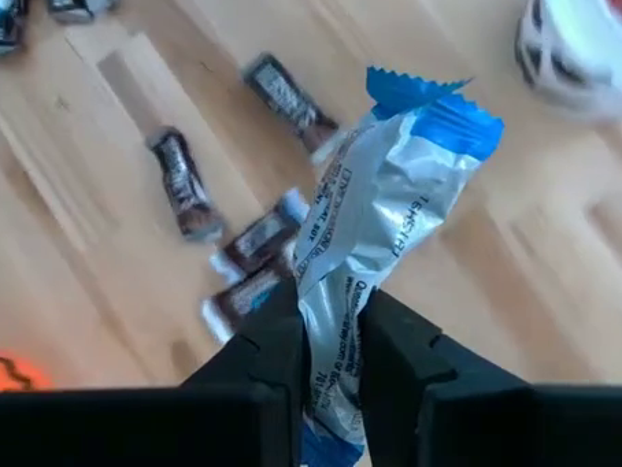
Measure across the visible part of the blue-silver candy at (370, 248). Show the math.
Physical size ≈ 6.5 cm
Endpoints: (311, 386), (442, 85)
Size in pixels = sqrt((442 - 311)^2 + (386 - 85)^2) = 328 px
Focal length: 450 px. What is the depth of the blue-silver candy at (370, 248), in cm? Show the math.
Depth = focal length * physical size / size in pixels = 450 * 6.5 / 328 = 8.9 cm
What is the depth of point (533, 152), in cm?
31.1
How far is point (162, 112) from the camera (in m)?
0.328
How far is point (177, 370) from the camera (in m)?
0.315
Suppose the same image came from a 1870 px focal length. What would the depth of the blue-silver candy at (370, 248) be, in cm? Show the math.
Depth = focal length * physical size / size in pixels = 1870 * 6.5 / 328 = 37.1 cm
